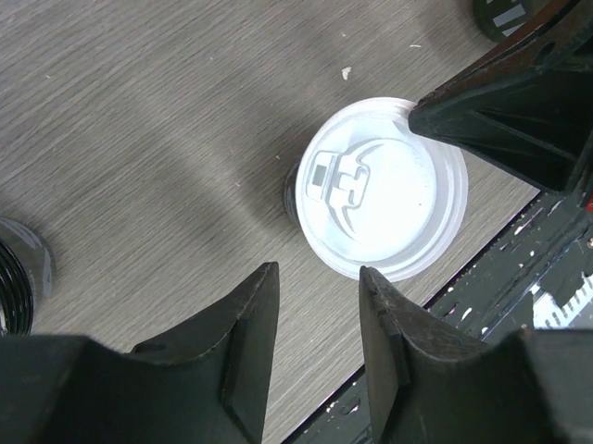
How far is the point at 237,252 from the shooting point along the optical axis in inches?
11.27

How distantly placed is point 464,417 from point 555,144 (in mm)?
142

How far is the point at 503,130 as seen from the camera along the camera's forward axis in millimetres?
168

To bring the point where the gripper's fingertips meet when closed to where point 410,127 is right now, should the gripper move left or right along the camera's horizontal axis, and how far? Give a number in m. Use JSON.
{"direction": "right", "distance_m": 0.049}

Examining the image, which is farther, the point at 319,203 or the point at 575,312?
the point at 575,312

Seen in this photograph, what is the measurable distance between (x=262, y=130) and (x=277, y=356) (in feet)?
0.545

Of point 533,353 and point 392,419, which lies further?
point 392,419

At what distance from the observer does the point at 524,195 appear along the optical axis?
1.159 feet

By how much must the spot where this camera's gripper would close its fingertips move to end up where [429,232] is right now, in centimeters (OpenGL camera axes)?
(6.2, 1.3, -5.7)

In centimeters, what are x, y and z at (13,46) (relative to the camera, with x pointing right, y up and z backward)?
(-16.3, 10.1, -24.1)

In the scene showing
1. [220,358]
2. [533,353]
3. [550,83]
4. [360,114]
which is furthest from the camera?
[360,114]

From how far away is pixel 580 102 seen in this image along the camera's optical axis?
13.8cm

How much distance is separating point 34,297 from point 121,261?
8.9cm

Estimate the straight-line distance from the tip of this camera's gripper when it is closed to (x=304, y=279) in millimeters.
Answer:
154

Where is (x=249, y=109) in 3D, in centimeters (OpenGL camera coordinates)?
(-3.2, 7.8, -28.1)

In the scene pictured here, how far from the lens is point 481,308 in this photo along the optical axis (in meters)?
0.349

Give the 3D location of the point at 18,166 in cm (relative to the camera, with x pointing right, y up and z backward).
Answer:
(-16.3, 3.3, -24.7)

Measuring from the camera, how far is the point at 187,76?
10.55 inches

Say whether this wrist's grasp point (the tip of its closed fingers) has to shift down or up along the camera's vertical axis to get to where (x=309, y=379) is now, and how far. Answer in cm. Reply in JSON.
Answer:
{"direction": "down", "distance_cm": 10.4}

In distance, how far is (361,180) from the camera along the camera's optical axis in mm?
198

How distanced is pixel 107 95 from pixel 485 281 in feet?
1.077

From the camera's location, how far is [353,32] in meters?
0.297

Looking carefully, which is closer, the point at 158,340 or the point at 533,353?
the point at 533,353

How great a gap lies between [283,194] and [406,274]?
4.67 inches

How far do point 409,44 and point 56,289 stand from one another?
11.96 inches

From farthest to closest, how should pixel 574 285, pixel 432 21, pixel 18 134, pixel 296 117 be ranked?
pixel 574 285
pixel 432 21
pixel 296 117
pixel 18 134

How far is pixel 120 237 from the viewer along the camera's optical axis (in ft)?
0.869
